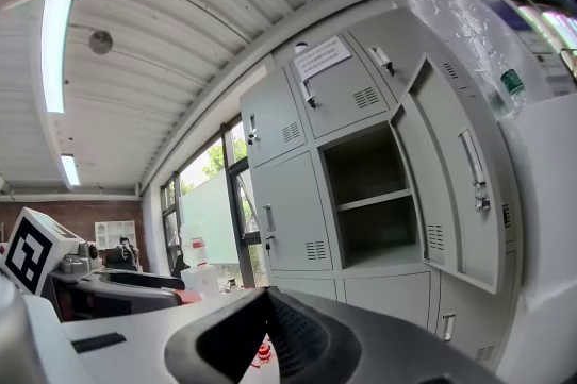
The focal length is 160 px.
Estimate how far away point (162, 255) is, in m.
2.932
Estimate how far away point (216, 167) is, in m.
2.074
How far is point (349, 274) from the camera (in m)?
0.445
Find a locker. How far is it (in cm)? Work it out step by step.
Position in the image: (285, 188)
Endpoints: (280, 163), (300, 270)
Apparent span = sqrt((300 - 280)**2 + (270 - 163)**2) = 109 px
Real span ~ 40.1 cm
Depth = focal length * real span / apparent span = 160 * 40.1 / 109 = 58.9 cm
